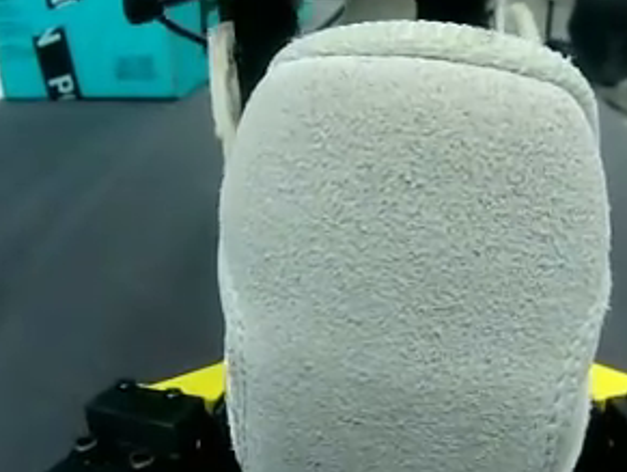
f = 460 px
Q1. Tell me the depth offset from the surface at column 257, row 311 to the surface at column 457, row 18.
A1. Along the optical axis, the surface at column 457, row 18 is offset behind the surface at column 257, row 311 by 5.1 cm.

Q2. I want the one farther from the camera, the surface at column 347, row 35 or the surface at column 597, row 74.
A2. Between the surface at column 597, row 74 and the surface at column 347, row 35, the one that lies farther from the camera is the surface at column 597, row 74.

Q3. Report the depth value at the surface at column 384, row 470.
A3. Looking through the camera, the surface at column 384, row 470 is about 6.4 cm away.

Q4. How far away does the surface at column 600, row 44 sit from the point where this was shot?
A4. The surface at column 600, row 44 appears at a camera distance of 173.4 cm.

Q5. Estimate the true distance between the surface at column 384, row 470 and the surface at column 600, row 44.
A5. The real-world distance between the surface at column 384, row 470 and the surface at column 600, row 44 is approximately 235.0 cm.

Q6. Report the depth value at the surface at column 307, row 76.
A6. The estimated depth of the surface at column 307, row 76 from the camera is 6.3 cm.

